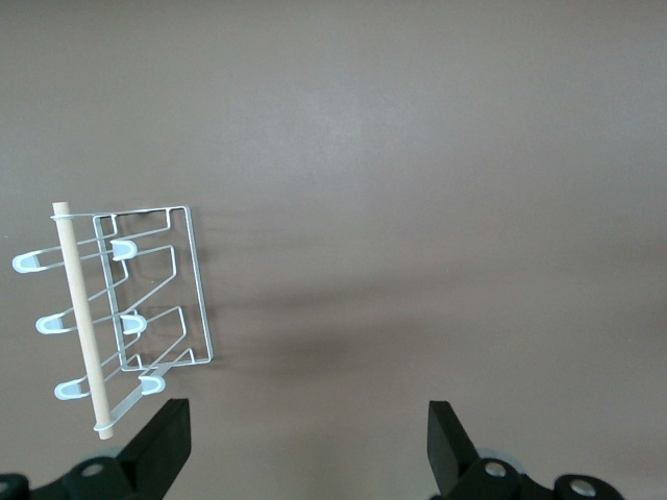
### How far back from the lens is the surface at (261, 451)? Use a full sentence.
The z-distance from the camera to the surface at (261, 451) is 0.613 m.

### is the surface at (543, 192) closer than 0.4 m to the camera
no

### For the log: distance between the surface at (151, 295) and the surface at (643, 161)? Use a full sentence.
The 3D distance between the surface at (151, 295) and the surface at (643, 161) comes to 0.702 m.

